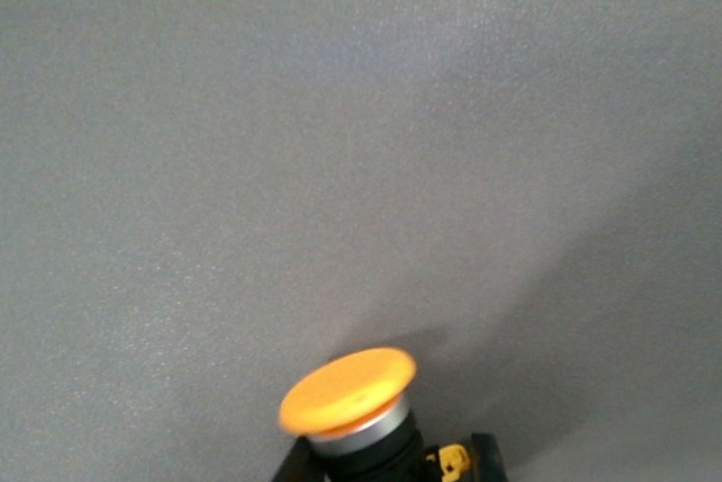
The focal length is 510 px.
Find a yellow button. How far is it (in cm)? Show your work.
Pixel: (348, 392)
Edge pixels: (280, 425), (414, 361)
Apparent size = sqrt((414 - 280)**2 + (425 - 361)**2) = 148 px
Actual size ~ 4.1 cm
Depth = focal length * actual size / apparent size = 510 * 4.1 / 148 = 14.1 cm
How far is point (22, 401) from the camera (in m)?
0.159
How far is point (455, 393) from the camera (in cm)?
16.1
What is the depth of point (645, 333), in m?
0.160
